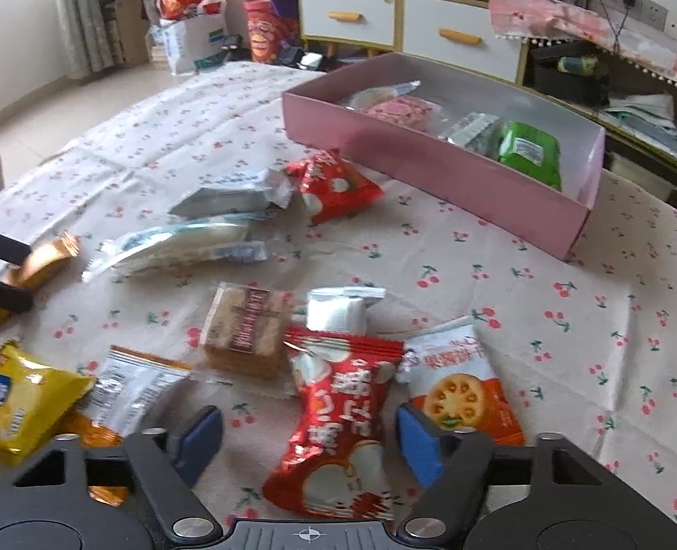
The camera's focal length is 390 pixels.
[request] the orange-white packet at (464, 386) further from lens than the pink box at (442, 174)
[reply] no
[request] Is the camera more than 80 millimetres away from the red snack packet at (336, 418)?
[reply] yes
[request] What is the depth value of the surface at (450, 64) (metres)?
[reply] 1.027 metres
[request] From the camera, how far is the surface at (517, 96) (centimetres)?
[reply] 36.3 centimetres
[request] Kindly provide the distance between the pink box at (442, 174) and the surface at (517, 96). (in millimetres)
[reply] 197 millimetres
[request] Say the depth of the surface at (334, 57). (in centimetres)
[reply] 127.3 centimetres
